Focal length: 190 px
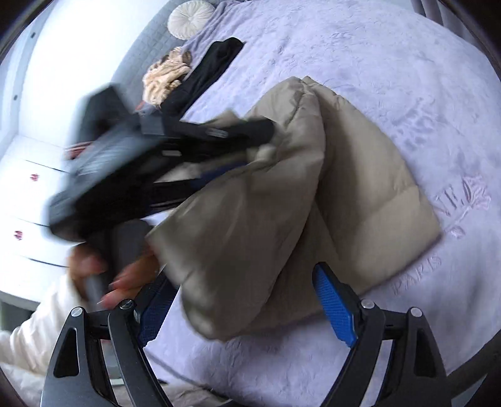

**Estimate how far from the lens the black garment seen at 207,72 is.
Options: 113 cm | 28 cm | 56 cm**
56 cm

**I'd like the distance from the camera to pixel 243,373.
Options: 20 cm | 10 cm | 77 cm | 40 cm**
20 cm

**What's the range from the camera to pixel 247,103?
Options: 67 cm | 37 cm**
37 cm

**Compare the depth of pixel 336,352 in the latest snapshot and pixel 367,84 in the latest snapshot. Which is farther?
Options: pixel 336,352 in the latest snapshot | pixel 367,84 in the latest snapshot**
pixel 367,84 in the latest snapshot

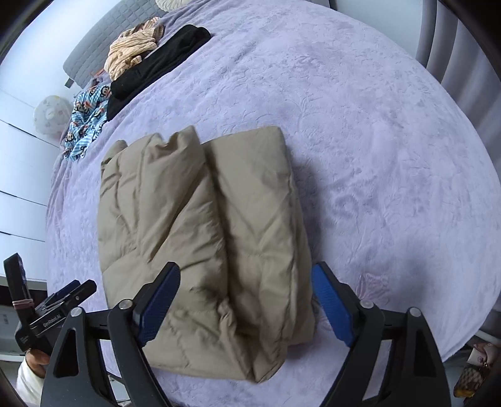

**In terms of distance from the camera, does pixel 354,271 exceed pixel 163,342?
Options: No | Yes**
Yes

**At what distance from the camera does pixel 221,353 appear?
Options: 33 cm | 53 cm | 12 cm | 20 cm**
12 cm

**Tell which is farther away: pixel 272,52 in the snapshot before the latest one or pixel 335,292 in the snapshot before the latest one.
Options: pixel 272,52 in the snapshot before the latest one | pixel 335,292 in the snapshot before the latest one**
pixel 272,52 in the snapshot before the latest one

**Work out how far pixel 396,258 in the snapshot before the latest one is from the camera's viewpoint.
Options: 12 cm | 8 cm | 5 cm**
12 cm

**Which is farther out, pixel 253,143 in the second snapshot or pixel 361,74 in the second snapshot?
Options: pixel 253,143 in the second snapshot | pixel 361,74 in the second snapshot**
pixel 361,74 in the second snapshot

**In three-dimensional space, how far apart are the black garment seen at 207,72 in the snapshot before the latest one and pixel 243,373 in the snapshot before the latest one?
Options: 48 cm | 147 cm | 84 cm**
84 cm

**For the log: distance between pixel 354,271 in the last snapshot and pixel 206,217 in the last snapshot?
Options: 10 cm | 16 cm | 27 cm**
16 cm

